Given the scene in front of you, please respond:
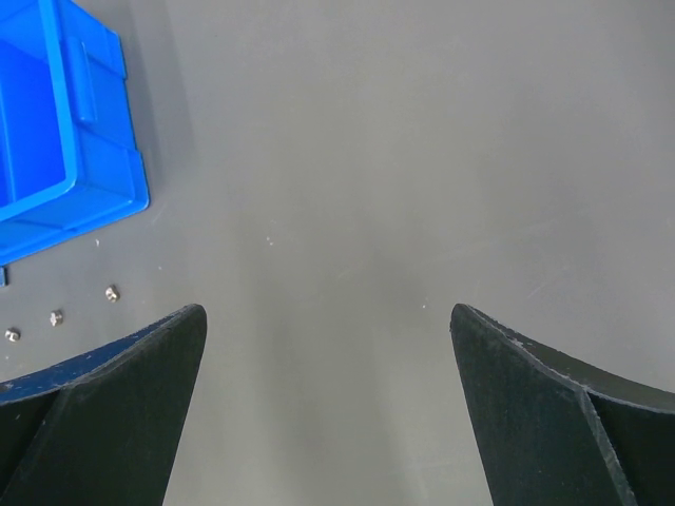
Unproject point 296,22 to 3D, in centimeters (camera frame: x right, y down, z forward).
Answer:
(-3.5, -20.0, 35.0)

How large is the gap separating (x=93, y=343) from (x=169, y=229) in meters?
0.131

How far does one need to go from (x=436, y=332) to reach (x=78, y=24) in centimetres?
38.4

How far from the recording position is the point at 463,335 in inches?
5.31

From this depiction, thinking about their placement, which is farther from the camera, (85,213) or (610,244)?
(85,213)

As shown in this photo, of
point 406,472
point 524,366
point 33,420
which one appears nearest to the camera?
point 33,420

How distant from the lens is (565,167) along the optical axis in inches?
11.01

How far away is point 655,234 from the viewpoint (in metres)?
0.261

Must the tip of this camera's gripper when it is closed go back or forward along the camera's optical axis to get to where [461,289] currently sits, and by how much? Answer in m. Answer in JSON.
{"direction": "forward", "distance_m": 0.143}

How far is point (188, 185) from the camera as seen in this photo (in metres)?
0.366

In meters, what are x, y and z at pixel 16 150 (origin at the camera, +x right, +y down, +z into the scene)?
(-0.281, -0.093, 0.358)

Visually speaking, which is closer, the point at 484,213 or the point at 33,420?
the point at 33,420

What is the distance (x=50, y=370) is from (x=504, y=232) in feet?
0.887

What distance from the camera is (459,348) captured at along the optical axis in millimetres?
139

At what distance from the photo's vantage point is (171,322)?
12.2 centimetres

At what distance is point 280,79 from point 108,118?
0.152 metres

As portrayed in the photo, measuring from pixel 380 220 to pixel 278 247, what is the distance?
0.085 meters

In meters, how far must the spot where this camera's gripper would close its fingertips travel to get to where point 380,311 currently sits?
0.163

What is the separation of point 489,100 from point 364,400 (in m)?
0.237

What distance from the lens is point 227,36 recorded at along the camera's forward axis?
1.212 ft

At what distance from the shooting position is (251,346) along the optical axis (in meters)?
0.334

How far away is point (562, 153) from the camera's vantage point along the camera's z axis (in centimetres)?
28.1

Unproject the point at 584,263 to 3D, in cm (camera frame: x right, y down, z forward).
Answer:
(16.4, 0.4, 27.1)

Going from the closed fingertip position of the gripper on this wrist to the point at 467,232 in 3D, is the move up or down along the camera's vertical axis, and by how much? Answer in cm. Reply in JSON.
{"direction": "up", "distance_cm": 3.7}

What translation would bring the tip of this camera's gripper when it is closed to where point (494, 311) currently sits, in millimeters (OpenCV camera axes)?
(112, 18, 135)

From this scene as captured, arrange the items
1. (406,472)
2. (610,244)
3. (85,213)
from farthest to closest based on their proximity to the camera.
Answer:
(85,213) → (406,472) → (610,244)

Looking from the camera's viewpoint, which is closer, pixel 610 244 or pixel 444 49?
pixel 610 244
